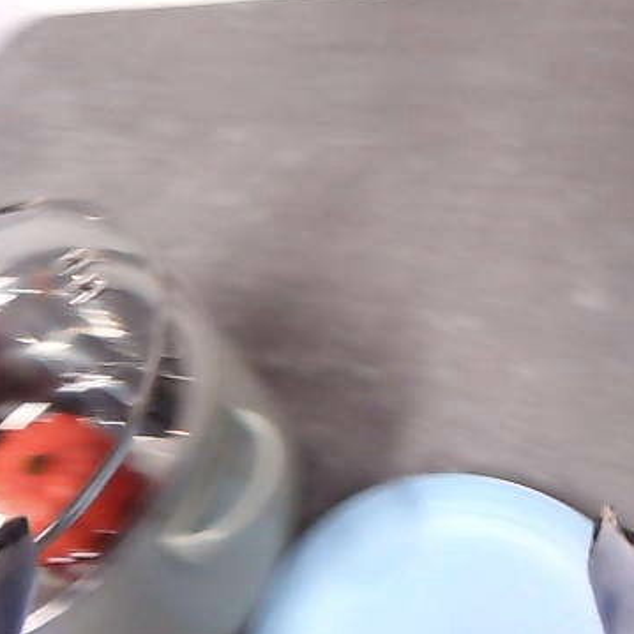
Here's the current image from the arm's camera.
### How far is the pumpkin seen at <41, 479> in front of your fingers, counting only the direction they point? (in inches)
Roughly 9.8 inches

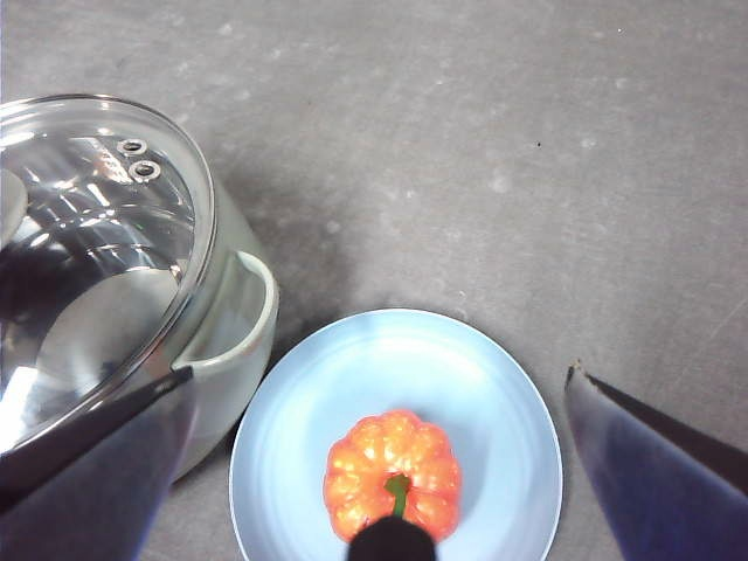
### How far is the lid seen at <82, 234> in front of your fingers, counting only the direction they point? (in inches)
Roughly 10.0 inches

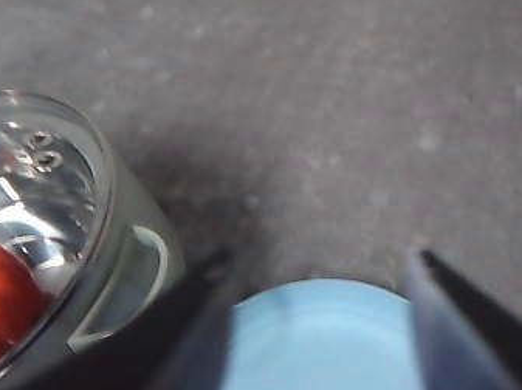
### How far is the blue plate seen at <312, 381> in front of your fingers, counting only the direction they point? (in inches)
Roughly 9.1 inches

